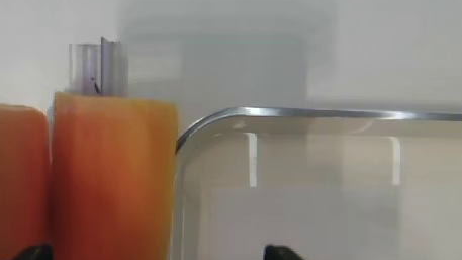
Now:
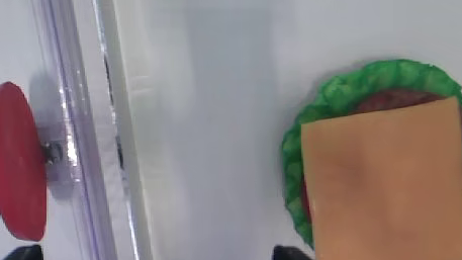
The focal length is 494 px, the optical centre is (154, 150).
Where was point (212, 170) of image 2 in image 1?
out of view
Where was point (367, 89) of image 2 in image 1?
out of view
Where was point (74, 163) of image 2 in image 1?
out of view
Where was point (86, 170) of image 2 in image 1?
out of view
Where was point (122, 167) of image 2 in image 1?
out of view
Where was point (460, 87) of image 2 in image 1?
out of view
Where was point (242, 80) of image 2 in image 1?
out of view
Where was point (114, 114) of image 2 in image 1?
out of view
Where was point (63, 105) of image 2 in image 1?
out of view
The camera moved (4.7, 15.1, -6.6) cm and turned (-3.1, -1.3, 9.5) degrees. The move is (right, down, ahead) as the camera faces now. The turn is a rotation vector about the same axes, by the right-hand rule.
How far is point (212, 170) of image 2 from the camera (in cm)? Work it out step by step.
Match in image 1: out of view, so can't triangulate
Depth ~ 30.4 cm
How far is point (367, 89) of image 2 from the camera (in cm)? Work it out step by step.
Match in image 1: out of view, so can't triangulate
Depth ~ 27.3 cm
